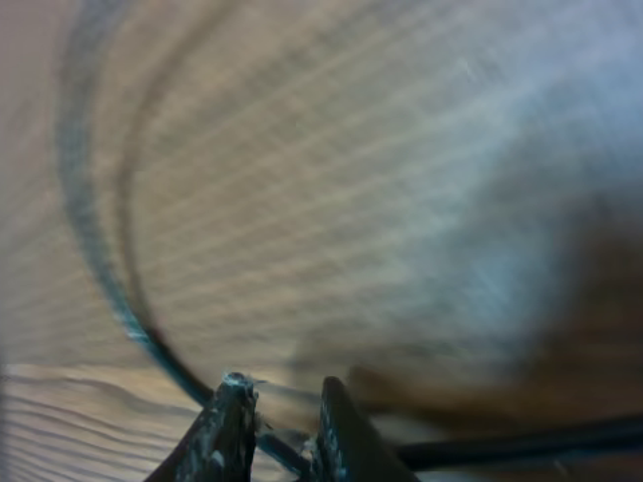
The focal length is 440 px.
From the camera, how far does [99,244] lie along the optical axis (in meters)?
0.162

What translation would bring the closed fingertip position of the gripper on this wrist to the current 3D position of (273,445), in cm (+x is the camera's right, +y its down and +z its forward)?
(-0.7, 2.3, 2.7)

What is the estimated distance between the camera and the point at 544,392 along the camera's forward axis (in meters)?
0.090

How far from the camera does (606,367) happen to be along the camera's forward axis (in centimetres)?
8.5

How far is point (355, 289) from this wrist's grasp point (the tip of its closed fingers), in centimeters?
3.1

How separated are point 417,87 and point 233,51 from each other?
6.0 centimetres

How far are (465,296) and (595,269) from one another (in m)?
0.024

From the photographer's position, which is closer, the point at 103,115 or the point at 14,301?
the point at 103,115

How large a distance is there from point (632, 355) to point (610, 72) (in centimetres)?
5.2

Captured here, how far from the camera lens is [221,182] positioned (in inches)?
5.18

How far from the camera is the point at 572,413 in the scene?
0.087m

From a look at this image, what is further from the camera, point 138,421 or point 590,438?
point 138,421

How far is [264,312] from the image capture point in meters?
0.124

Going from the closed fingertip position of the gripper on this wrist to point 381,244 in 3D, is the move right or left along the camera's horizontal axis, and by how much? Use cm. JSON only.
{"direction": "right", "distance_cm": 2.1}

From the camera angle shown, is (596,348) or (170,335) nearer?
(596,348)

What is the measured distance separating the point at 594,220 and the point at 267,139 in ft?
0.265

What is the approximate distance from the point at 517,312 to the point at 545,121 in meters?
0.039

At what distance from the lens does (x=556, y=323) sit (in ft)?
0.290

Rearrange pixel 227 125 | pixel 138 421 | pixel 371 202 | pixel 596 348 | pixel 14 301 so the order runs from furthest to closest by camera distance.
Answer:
pixel 14 301
pixel 138 421
pixel 227 125
pixel 371 202
pixel 596 348

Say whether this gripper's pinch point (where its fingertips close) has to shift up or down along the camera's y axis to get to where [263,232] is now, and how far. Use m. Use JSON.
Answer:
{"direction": "up", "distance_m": 0.037}

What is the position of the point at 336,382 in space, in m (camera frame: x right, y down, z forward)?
(0.003, 0.029, 0.090)

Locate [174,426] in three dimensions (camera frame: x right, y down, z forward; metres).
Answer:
(-0.049, 0.062, 0.142)

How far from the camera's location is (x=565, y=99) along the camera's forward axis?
0.287 ft

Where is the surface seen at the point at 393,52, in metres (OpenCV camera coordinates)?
(0.017, -0.045, 0.104)

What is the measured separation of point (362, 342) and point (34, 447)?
176mm

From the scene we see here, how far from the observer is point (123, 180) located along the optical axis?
0.509ft

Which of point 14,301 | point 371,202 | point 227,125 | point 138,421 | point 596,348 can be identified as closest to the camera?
point 596,348
